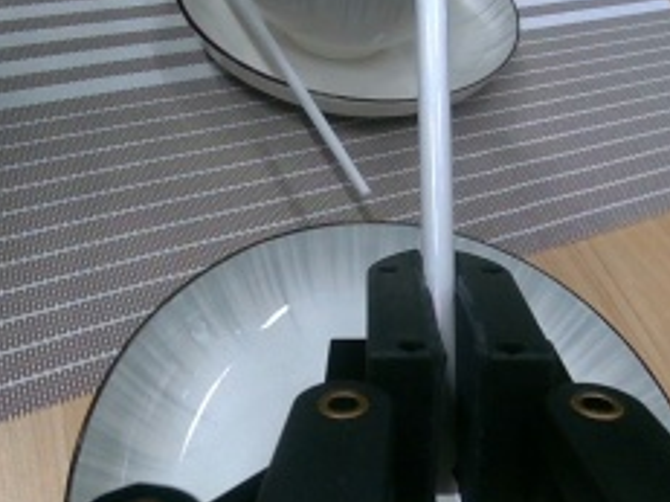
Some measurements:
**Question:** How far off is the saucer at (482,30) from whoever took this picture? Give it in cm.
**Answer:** 35.2cm

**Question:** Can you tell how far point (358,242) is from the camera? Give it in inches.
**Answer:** 8.8in

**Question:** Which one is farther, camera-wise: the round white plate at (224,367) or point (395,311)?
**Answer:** the round white plate at (224,367)

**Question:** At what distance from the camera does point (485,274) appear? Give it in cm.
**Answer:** 9.5cm

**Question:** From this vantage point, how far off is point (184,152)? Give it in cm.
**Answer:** 29.0cm

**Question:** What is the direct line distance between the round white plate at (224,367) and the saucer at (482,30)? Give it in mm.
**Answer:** 247mm

